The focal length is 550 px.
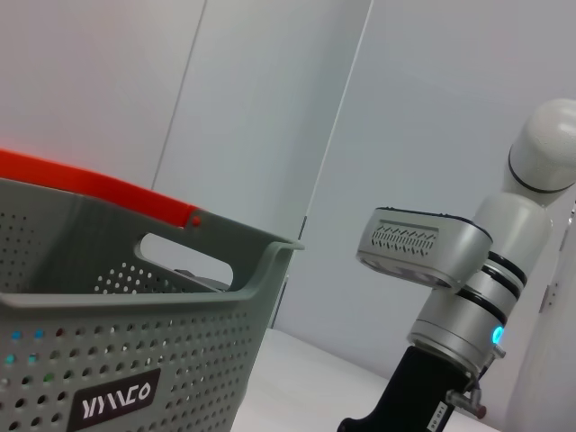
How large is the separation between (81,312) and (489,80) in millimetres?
796

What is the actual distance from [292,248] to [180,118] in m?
0.32

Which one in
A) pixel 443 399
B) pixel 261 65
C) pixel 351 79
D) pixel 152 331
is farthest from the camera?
pixel 351 79

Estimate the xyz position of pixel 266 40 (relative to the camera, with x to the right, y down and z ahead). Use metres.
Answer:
(-0.022, -0.250, 0.765)

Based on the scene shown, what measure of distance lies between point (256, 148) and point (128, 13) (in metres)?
0.30

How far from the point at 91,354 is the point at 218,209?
51.2 cm

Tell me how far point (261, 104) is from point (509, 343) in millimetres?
510

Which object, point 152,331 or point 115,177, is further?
point 115,177

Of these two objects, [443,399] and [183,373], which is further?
[443,399]

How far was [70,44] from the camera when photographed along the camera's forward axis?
1.663 feet

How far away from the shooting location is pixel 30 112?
0.49m

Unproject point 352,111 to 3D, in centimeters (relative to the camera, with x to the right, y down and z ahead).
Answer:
(12.2, -19.0, 96.1)

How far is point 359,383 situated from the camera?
80.9 cm

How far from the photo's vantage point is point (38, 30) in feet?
1.56

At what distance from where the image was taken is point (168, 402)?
1.056 feet

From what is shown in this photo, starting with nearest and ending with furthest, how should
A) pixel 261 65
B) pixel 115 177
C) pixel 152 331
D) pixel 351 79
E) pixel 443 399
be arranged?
pixel 152 331 < pixel 443 399 < pixel 115 177 < pixel 261 65 < pixel 351 79

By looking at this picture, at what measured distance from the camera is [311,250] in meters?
0.97

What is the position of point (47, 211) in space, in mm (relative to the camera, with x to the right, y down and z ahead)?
(-215, -8, 505)

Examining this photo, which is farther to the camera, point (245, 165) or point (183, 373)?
point (245, 165)

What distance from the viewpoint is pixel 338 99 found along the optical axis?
3.226ft

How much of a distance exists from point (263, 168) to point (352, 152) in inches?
7.68

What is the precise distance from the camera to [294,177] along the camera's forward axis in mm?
926

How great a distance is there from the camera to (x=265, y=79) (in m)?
0.79
